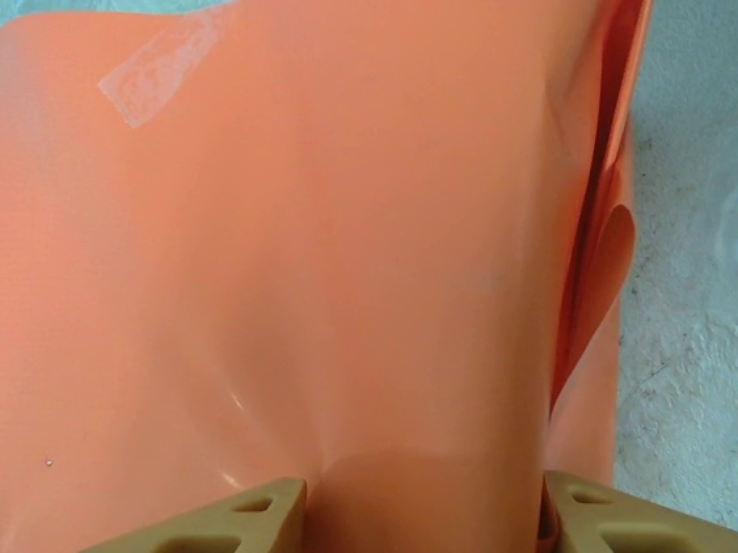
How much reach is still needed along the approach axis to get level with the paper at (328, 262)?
1.4 centimetres

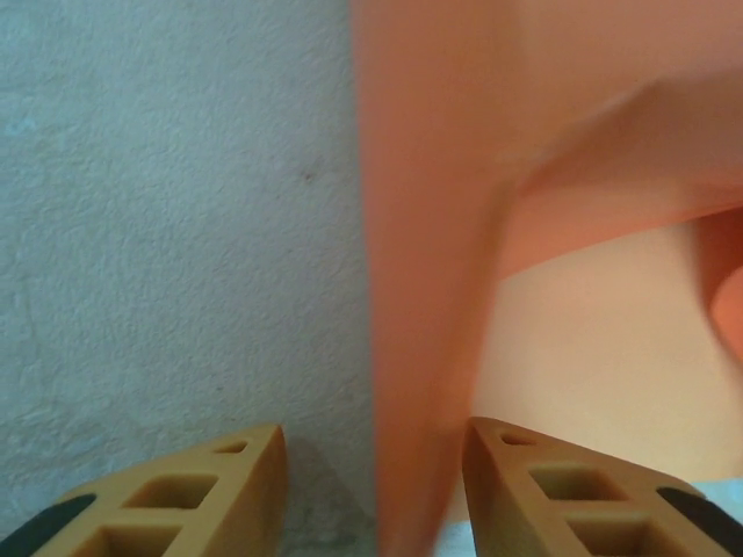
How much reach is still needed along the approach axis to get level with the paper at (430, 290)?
2.1 centimetres

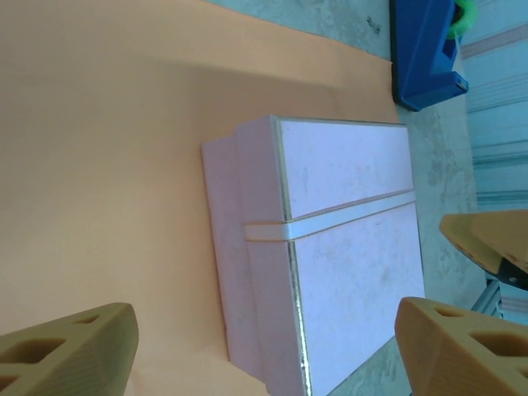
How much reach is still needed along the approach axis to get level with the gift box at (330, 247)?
7.6 centimetres

